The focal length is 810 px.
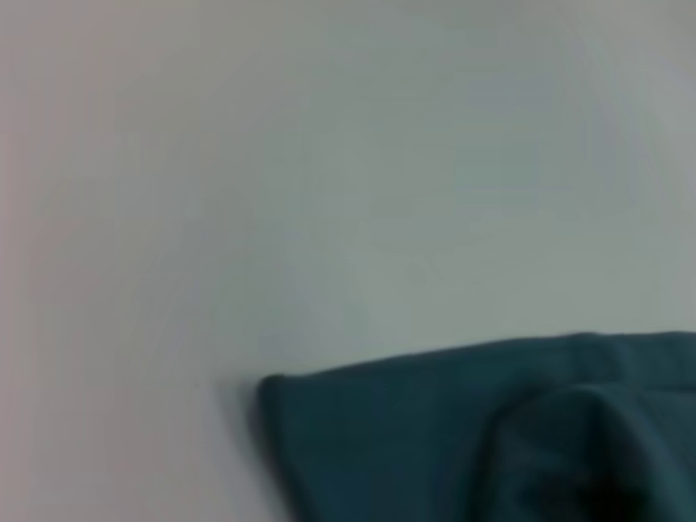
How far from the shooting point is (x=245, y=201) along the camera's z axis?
26.4 centimetres

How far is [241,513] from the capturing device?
7.98 inches

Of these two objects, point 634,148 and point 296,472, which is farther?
point 634,148

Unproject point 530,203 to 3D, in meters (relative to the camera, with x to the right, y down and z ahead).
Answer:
(0.085, -0.026, 0.375)

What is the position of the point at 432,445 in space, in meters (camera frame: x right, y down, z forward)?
(0.026, 0.057, 0.249)

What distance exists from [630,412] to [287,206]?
5.41 inches

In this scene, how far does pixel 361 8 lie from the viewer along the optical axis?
14.97 inches

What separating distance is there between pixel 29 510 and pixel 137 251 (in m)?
0.078

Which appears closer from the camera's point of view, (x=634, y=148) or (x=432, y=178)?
(x=432, y=178)

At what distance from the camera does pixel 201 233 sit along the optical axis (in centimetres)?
24.6

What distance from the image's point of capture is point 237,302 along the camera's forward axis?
0.239 metres

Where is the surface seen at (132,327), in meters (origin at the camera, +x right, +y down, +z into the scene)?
(-0.057, 0.017, 0.213)

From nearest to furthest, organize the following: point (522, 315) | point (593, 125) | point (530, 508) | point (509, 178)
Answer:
point (530, 508)
point (522, 315)
point (509, 178)
point (593, 125)

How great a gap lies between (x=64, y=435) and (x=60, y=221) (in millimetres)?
61

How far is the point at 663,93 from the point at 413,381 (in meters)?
0.409

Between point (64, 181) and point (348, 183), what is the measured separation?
10.9cm

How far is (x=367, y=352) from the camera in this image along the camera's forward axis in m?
0.258

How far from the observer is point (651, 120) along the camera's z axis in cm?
53.4

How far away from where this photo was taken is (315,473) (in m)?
0.220

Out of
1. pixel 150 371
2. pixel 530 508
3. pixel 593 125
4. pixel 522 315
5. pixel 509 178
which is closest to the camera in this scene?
pixel 150 371

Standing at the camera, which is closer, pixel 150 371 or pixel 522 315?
pixel 150 371

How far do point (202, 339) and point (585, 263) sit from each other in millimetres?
214

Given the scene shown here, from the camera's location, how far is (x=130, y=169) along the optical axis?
0.797 ft
